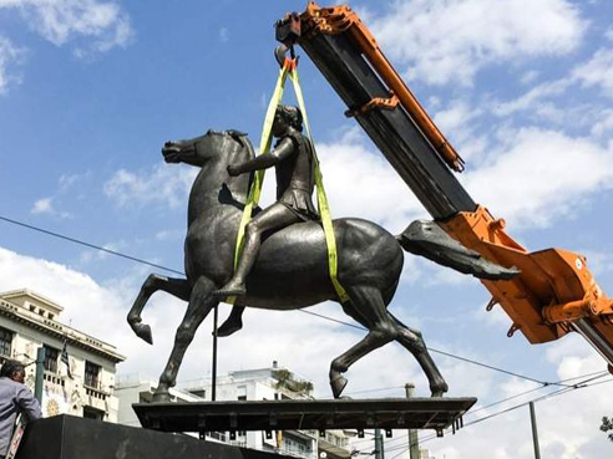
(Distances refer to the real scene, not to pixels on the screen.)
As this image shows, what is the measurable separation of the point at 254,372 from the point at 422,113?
5728 centimetres

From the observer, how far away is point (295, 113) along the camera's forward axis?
397 inches

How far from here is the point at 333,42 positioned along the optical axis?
45.4 feet

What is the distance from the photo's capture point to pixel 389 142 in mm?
14595

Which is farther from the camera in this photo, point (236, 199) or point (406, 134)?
point (406, 134)

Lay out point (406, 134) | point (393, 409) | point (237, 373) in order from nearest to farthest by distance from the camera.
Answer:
point (393, 409) → point (406, 134) → point (237, 373)

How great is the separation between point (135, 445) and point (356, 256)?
299 centimetres

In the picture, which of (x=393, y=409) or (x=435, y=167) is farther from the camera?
(x=435, y=167)

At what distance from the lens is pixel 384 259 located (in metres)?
9.46

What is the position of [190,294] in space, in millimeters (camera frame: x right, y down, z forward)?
(-1182, 657, 9335)

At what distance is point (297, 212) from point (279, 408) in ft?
6.85

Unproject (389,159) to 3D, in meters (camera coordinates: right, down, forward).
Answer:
(1.34, -1.13, 14.85)

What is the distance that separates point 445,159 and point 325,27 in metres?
3.07

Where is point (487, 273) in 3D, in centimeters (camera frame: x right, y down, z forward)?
(199, 48, 1006)

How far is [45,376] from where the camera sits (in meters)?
45.0

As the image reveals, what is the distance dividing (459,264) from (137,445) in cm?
412

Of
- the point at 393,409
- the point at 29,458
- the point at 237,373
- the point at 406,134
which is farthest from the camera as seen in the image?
the point at 237,373

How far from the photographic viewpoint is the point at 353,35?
14.1 metres

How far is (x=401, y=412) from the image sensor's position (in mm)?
8901

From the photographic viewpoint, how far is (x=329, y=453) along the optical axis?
7255 cm

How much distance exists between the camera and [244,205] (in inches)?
376

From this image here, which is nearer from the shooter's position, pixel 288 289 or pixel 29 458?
pixel 29 458

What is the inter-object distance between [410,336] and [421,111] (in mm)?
6192
